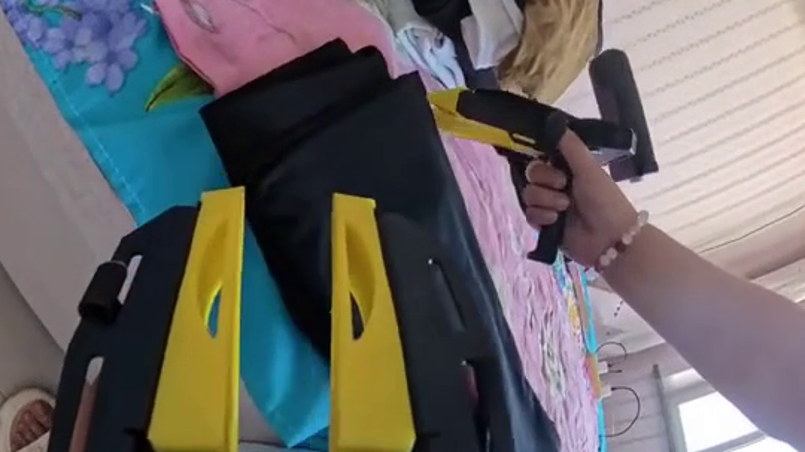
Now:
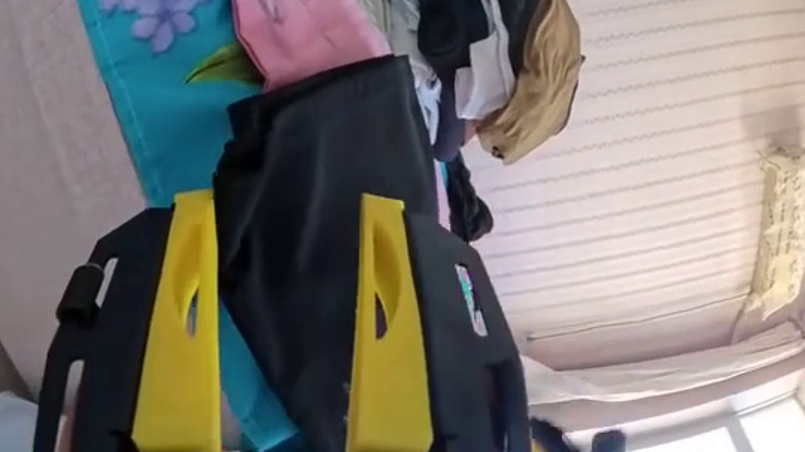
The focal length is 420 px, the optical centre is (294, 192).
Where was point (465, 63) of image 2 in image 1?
[467, 12]
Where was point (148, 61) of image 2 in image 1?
[107, 102]
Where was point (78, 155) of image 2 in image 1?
[77, 198]
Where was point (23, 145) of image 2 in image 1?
[40, 199]
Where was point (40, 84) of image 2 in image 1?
[34, 144]
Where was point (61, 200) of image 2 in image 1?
[79, 239]
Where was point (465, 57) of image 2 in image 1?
[465, 6]
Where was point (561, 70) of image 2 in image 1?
out of view
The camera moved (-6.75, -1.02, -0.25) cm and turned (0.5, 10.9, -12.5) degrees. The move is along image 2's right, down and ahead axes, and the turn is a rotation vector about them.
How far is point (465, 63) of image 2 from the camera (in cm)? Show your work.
In image 1: (467, 12)
Lens distortion: too large to triangulate
Depth by eye ≈ 56.4 cm
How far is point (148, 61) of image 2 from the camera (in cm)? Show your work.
In image 1: (107, 102)
Lens distortion: too large to triangulate
Depth by eye ≈ 23.4 cm
